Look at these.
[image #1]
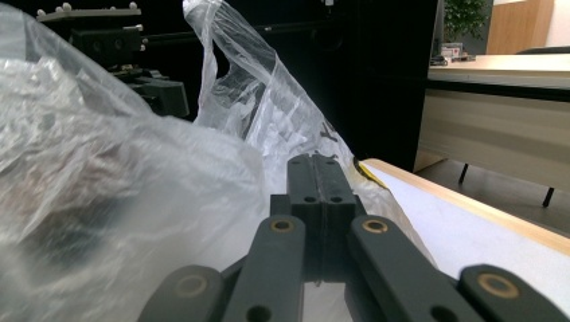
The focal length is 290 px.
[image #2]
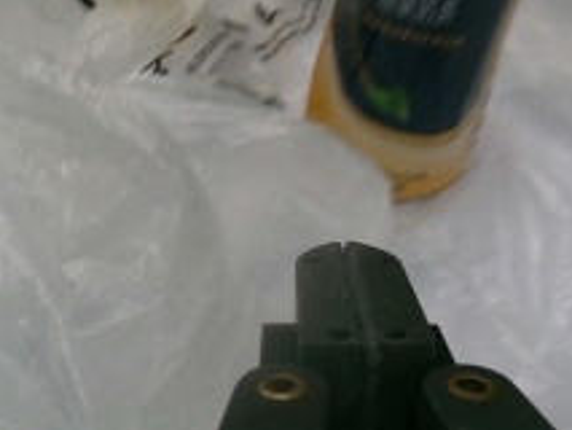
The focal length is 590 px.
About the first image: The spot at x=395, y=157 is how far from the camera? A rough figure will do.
152 centimeters
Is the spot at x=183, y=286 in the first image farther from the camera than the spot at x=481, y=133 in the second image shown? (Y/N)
N
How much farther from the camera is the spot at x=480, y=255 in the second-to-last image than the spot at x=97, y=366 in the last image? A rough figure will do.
28 centimeters
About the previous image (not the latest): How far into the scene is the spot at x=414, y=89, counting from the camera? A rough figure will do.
132 centimeters
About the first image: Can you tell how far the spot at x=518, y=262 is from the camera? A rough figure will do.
38 centimeters
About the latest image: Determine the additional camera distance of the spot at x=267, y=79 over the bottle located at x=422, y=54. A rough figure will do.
8 centimeters
